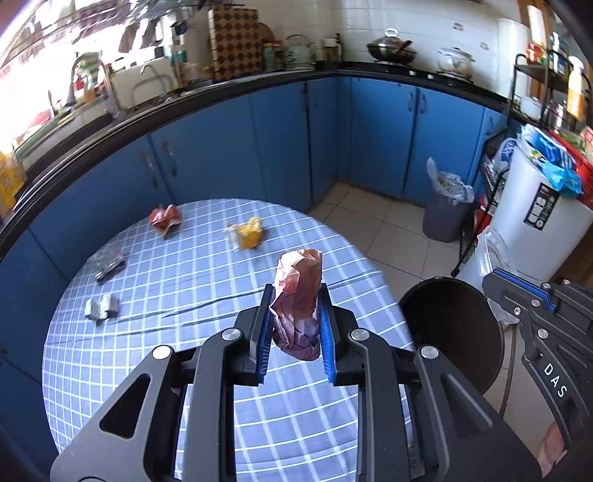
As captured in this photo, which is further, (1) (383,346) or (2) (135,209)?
(2) (135,209)

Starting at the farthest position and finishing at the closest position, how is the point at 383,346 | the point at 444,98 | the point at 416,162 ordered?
the point at 416,162, the point at 444,98, the point at 383,346

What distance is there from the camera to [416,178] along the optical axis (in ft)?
3.892

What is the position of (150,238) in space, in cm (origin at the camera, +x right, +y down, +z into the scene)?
(-26.0, 0.0, 35.2)

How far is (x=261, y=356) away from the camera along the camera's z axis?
0.072 metres

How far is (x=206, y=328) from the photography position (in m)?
0.235

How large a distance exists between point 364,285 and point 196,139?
1.869 feet

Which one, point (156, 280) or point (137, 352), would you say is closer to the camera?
point (137, 352)

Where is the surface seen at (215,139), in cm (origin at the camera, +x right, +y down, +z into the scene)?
(-23.9, -29.6, 61.3)

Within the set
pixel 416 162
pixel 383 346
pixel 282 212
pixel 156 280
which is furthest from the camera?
pixel 416 162

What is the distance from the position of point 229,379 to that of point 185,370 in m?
0.017

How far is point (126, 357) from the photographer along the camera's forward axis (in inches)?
7.84

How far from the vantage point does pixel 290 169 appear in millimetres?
1006

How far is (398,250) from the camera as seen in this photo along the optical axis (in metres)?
1.082

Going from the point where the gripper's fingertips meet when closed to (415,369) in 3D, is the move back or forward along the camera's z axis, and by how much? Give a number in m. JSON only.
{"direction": "back", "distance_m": 0.069}

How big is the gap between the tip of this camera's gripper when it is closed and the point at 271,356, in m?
0.119

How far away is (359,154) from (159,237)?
1.258 m

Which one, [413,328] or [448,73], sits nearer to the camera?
[413,328]

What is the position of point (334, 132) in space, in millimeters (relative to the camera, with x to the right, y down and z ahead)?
(232, -633, 1243)

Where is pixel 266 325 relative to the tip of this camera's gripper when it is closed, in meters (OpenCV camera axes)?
(-0.011, -0.001, -0.046)

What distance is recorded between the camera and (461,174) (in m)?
0.997

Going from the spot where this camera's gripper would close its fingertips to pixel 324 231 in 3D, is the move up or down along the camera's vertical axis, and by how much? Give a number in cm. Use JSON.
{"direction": "up", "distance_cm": 4.6}

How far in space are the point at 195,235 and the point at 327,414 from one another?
316mm

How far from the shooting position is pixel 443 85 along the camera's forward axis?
77.2 centimetres

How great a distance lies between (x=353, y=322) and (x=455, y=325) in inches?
16.92

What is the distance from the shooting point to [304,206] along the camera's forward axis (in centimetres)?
125.0

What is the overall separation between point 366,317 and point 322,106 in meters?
1.103
